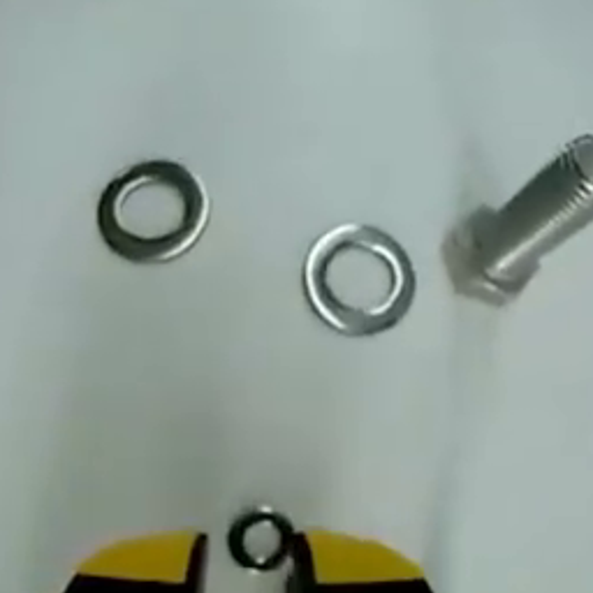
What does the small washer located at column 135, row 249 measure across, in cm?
Roughly 3.5 cm.
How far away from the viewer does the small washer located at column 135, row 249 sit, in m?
Roughly 0.149 m.
